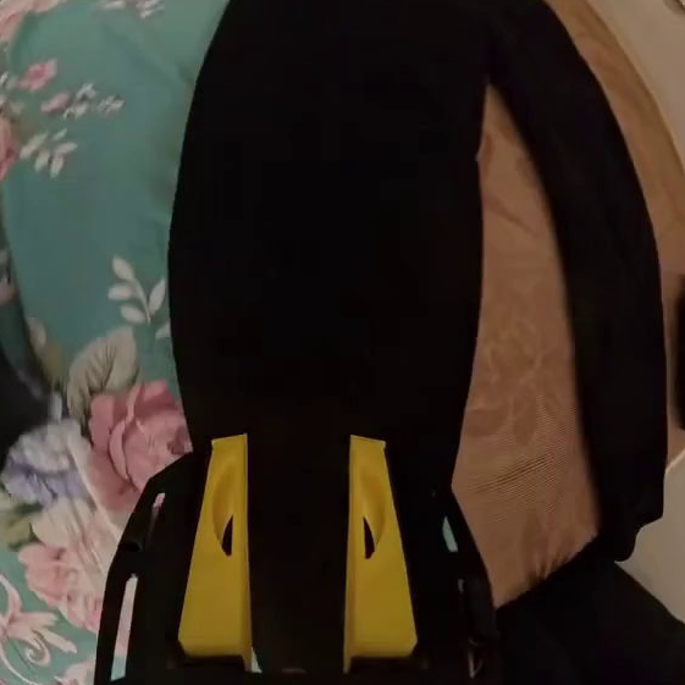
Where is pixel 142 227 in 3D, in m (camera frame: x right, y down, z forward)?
(-0.207, -0.136, 0.330)

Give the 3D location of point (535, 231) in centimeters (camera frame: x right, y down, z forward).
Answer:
(30.0, -19.0, 50.1)

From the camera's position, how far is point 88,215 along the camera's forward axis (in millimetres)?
311

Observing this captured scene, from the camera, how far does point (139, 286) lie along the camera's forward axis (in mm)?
324

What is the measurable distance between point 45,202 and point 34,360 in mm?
186

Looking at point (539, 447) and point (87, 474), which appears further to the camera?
point (539, 447)

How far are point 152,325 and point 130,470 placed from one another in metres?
0.156

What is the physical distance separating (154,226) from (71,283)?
0.107 meters

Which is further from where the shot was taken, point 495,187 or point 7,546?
point 495,187

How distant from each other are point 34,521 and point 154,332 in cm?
26.8

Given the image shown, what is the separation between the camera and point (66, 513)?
0.265 metres

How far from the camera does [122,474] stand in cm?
29.2

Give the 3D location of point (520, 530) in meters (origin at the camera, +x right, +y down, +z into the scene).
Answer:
(0.286, 0.267, 0.434)

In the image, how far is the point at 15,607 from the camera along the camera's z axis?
0.701ft

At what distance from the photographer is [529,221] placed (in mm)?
500

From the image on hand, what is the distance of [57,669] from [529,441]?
784 mm

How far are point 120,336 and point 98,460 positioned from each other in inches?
5.28

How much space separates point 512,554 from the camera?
16.63 inches

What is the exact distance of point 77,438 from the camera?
27.9cm

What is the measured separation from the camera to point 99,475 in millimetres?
282
